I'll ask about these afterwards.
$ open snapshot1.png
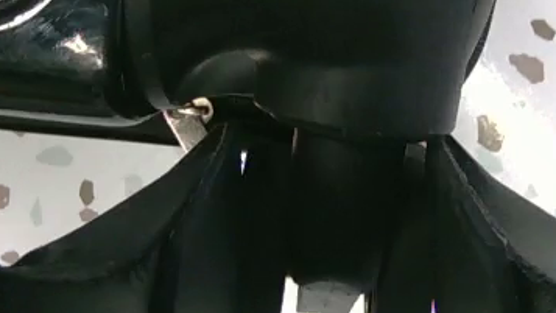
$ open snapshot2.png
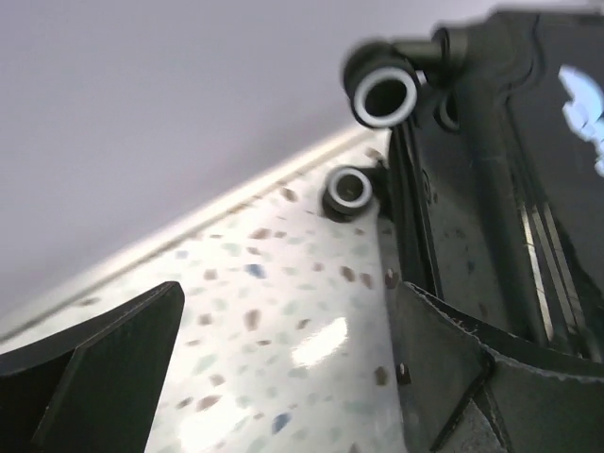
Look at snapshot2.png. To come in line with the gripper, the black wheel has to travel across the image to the left.
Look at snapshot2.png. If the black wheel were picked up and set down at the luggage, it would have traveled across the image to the right.
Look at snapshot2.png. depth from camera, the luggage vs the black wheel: closer
